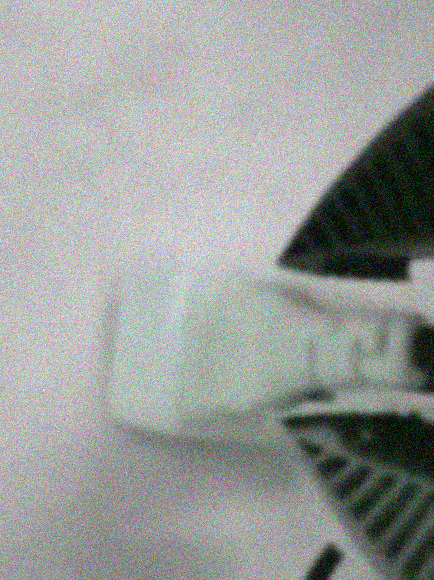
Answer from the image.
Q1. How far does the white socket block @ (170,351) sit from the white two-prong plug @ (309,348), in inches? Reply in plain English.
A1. Somewhere around 1.1 inches.

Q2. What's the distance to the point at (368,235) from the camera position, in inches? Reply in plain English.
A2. It's about 4.4 inches away.

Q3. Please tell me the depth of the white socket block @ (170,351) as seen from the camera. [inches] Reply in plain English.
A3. 5.4 inches.

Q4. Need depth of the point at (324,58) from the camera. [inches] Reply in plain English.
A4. Roughly 6.7 inches.

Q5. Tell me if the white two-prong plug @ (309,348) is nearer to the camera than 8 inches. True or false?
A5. True

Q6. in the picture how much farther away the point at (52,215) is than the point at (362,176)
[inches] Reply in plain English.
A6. That's about 0.9 inches.

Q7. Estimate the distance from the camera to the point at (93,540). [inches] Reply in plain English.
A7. The camera is 5.4 inches from the point at (93,540).

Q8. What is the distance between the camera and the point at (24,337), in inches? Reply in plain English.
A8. Roughly 5.1 inches.

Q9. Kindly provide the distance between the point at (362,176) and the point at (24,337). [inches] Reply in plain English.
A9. Just about 2.2 inches.

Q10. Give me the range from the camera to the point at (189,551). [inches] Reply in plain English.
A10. That's 5.9 inches.

